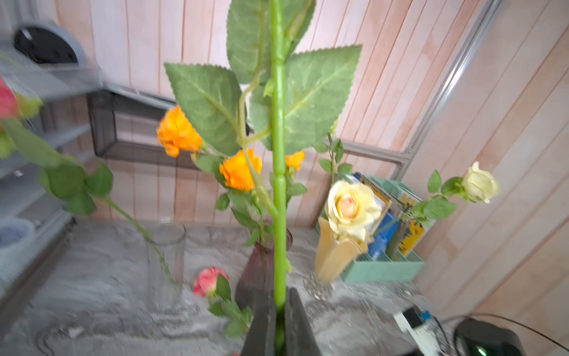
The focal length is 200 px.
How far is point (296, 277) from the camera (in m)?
0.621
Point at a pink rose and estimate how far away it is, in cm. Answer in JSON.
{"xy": [206, 282], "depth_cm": 49.4}
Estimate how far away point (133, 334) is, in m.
0.404
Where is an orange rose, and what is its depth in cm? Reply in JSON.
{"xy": [178, 136], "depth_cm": 27.4}
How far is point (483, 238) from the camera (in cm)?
62.8
